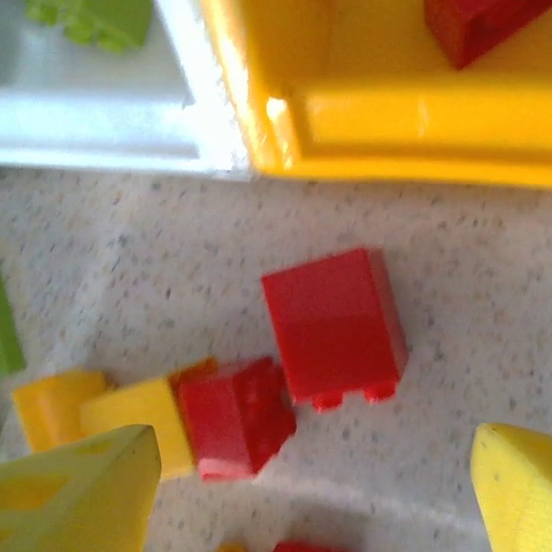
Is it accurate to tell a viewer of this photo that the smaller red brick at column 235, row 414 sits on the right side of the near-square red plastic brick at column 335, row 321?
no
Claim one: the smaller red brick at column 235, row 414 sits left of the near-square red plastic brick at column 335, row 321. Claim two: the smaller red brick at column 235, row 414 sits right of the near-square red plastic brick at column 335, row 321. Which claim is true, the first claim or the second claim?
the first claim
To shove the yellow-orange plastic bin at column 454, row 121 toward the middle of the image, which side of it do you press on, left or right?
right
